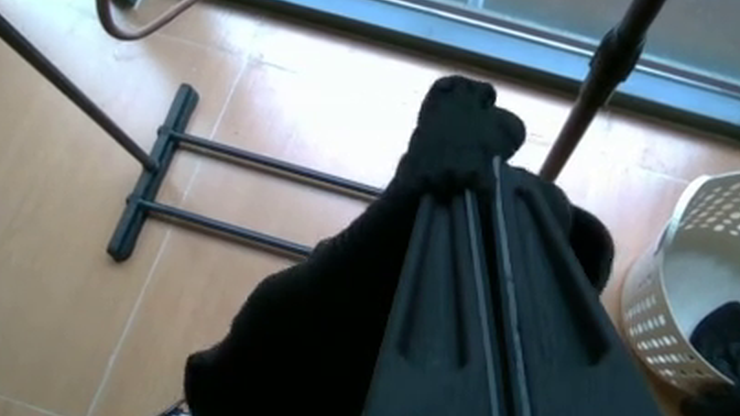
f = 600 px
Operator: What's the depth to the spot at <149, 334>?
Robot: 122 centimeters
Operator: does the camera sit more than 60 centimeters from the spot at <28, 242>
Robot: Yes
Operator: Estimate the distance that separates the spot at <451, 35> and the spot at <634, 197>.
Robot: 55 centimeters
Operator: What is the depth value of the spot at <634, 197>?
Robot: 124 centimeters
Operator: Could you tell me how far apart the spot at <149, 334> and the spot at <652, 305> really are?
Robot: 94 centimeters
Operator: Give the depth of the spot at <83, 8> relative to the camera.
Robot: 145 centimeters
